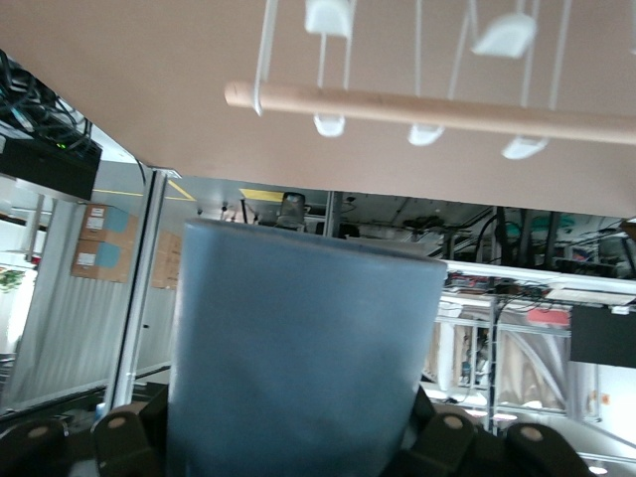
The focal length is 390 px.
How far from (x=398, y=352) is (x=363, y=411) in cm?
1.7

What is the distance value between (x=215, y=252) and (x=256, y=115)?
54.7 cm

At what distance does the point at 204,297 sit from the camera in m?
0.092

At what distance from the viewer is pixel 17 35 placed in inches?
18.27

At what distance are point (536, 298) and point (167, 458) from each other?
2530 millimetres

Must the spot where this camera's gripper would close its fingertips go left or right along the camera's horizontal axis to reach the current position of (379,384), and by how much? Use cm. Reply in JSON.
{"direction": "right", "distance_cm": 2.5}

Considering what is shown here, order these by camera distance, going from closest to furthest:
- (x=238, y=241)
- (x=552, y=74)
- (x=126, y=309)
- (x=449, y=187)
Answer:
(x=238, y=241) → (x=552, y=74) → (x=449, y=187) → (x=126, y=309)

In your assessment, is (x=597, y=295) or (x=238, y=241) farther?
(x=597, y=295)

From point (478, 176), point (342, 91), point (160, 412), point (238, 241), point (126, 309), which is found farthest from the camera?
point (126, 309)

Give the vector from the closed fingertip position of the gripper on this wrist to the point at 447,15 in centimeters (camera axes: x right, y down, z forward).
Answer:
(12.9, -27.6, 19.4)

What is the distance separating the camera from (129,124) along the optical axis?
0.678 m

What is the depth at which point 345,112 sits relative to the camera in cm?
20.7

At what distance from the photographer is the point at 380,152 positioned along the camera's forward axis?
67.4 cm

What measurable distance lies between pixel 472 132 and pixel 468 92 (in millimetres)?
109

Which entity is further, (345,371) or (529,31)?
(529,31)

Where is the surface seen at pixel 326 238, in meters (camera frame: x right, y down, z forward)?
(0.001, -0.001, 0.101)

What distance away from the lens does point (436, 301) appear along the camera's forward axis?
0.105 m

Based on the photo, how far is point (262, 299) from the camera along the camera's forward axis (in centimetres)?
8.8

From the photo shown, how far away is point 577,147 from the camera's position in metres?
0.576

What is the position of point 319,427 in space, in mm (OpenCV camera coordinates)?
(0, 45, 92)

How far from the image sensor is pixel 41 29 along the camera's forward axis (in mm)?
448

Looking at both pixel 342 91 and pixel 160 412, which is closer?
pixel 160 412

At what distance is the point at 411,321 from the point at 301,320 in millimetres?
29

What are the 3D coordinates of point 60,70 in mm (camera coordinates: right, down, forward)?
(-361, -239, 529)

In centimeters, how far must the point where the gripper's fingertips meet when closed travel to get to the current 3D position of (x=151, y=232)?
89.1

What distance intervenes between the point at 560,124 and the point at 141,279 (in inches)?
37.07

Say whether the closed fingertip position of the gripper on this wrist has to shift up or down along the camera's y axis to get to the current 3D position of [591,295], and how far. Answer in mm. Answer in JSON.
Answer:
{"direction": "down", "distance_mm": 229}
